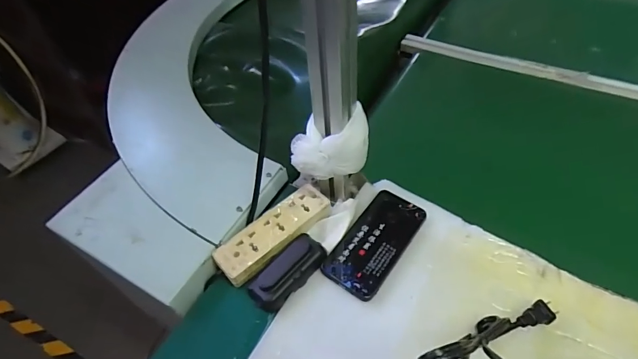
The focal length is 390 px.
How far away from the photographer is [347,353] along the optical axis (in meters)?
0.43

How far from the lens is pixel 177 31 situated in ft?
3.28

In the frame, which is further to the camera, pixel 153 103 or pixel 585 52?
pixel 153 103

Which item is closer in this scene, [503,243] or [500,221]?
[503,243]

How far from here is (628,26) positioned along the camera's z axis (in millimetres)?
799

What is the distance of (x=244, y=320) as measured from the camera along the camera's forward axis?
48.0 centimetres

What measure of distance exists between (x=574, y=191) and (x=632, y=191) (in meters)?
0.09

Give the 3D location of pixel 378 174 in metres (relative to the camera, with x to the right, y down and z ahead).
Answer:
(0.137, -0.011, 0.894)

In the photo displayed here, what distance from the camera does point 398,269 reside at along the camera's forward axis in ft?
1.60

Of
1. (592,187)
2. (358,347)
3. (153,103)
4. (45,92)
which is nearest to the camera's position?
(358,347)

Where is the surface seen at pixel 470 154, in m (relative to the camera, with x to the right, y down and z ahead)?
(0.324, -0.053, 0.835)

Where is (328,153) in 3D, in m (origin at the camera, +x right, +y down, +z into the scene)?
(0.011, -0.031, 0.472)

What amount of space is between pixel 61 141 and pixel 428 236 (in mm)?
1748

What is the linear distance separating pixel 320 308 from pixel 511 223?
1.666 ft

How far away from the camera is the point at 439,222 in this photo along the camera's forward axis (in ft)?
1.74

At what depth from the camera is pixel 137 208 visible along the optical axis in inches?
22.01

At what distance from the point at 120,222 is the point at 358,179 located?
0.34 meters

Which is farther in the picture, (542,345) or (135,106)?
(135,106)

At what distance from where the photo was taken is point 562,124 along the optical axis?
73.7cm

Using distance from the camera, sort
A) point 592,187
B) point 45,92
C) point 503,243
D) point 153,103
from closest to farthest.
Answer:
point 503,243
point 592,187
point 153,103
point 45,92

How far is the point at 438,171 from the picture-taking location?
2.821 ft

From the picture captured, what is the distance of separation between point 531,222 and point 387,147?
1.088ft

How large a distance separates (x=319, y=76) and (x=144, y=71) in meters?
0.62
